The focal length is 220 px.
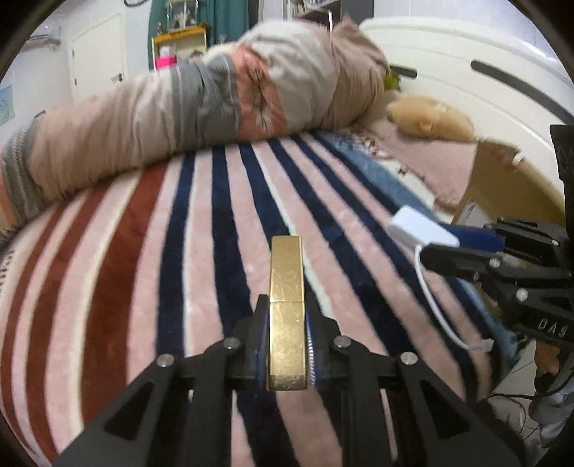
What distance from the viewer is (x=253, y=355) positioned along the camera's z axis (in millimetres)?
76

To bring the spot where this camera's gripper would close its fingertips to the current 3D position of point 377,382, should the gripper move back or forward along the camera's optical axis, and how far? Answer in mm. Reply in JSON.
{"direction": "back", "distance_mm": 72}

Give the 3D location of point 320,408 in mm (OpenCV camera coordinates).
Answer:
(28, 132, 139)

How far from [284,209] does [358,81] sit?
445mm

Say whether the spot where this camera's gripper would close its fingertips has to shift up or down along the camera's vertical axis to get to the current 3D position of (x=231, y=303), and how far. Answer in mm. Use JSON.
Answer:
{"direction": "down", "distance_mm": 25}

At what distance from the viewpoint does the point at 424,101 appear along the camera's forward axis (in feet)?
1.619

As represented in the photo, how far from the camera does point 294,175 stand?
15.53 inches

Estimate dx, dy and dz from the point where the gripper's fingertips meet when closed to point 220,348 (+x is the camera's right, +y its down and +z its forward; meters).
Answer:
(-0.025, 0.006, -0.055)

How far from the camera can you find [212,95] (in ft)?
1.264

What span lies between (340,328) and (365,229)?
6.02 inches

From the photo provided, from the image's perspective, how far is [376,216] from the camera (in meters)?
0.314

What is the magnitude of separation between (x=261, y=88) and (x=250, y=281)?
0.448 metres

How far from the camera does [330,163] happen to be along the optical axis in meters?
0.439

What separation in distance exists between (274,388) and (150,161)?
0.536 m

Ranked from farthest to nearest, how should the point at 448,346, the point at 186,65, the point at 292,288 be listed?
the point at 186,65, the point at 448,346, the point at 292,288

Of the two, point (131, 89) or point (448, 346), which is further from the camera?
point (131, 89)

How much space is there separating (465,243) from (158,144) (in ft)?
1.784

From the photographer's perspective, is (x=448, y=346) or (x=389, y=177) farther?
(x=389, y=177)

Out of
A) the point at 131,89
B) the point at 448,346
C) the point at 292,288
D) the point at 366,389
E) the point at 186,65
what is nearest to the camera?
the point at 366,389

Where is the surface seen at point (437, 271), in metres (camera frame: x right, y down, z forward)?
(0.092, 0.017, 0.111)

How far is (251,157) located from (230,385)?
0.458 meters

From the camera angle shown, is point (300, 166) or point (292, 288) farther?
point (300, 166)

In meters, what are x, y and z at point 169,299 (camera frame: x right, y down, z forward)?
(-0.124, 0.060, 0.206)

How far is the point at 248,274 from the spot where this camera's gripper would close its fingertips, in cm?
11.1

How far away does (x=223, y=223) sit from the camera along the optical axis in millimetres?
294

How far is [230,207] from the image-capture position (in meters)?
0.321

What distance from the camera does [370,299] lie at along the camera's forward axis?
21.5 centimetres
